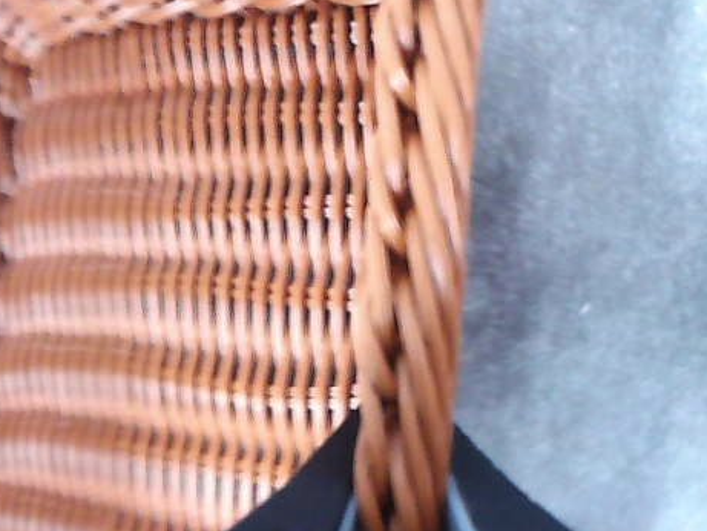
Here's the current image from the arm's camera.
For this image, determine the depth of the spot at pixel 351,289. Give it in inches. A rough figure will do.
6
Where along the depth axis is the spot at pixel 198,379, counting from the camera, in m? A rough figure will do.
0.17
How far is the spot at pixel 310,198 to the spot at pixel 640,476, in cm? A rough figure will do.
10
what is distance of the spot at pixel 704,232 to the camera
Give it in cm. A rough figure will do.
14
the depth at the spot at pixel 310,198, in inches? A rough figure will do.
6
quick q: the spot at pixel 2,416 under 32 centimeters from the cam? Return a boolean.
True
